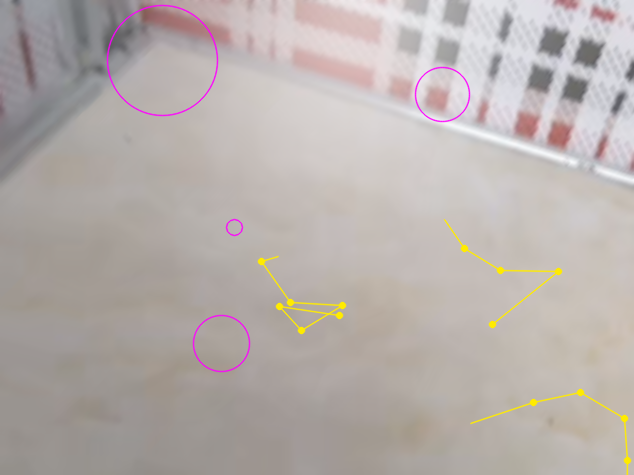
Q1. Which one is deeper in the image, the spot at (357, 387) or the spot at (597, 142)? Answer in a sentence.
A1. Of the spot at (597, 142) and the spot at (357, 387), the camera is farther from the spot at (597, 142).

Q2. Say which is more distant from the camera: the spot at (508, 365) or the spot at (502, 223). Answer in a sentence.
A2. From the camera's viewpoint, the farther of the spot at (508, 365) and the spot at (502, 223) is the spot at (502, 223).

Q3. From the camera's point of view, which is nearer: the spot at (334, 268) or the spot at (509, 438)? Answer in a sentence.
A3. Between the spot at (334, 268) and the spot at (509, 438), the lens is nearest to the spot at (509, 438).

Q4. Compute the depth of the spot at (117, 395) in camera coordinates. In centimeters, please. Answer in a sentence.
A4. The camera sees the spot at (117, 395) at a depth of 34.5 cm.

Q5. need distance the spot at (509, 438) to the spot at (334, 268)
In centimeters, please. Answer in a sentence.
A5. Measured in 3D, the distance from the spot at (509, 438) to the spot at (334, 268) is 14.2 cm.

